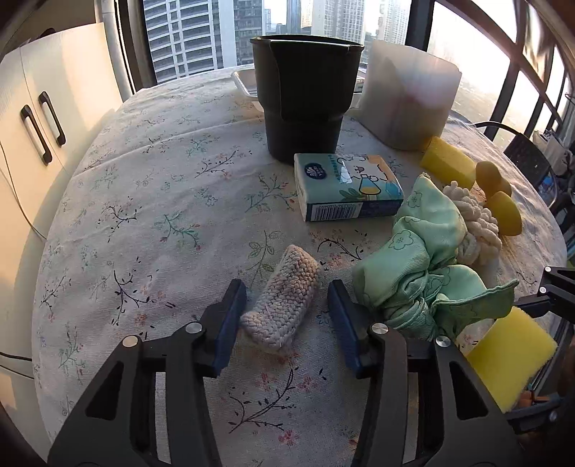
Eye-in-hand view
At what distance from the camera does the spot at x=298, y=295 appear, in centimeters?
About 11.1 cm.
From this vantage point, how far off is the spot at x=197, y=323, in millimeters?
About 79 mm.
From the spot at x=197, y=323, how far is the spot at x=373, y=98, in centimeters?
Roughly 27.1 cm in a straight line.
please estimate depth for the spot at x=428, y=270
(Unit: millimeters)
The depth is 97 mm.
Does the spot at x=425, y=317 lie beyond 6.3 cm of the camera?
yes
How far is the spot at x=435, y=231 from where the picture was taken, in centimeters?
The spot at x=435, y=231 sits about 9.8 cm away.
